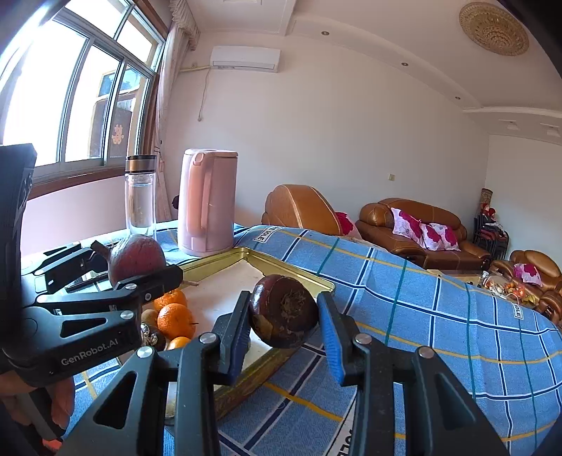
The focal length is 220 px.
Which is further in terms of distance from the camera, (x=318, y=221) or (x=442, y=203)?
(x=442, y=203)

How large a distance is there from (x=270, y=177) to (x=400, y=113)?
2062 millimetres

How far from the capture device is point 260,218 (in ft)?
8.524

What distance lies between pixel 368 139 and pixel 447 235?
5.411 feet

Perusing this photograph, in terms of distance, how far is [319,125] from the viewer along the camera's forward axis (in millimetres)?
2285

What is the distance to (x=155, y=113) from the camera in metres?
1.645

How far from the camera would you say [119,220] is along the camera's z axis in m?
1.321

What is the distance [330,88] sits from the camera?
2119mm

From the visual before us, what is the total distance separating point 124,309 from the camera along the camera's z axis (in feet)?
0.300

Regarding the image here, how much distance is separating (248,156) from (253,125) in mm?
372

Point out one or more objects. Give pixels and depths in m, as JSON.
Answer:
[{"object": "dark brown round fruit", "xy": [283, 310], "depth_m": 0.103}]

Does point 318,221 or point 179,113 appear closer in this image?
point 318,221

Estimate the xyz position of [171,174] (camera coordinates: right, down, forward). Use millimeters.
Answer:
(-1349, -807, 2274)

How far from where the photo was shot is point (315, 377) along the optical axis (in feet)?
0.661

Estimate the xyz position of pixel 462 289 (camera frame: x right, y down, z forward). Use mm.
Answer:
(353, 94, 308)

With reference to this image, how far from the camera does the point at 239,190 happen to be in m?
2.457

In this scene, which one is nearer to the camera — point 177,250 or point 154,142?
point 177,250

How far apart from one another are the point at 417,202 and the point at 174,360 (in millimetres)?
3192
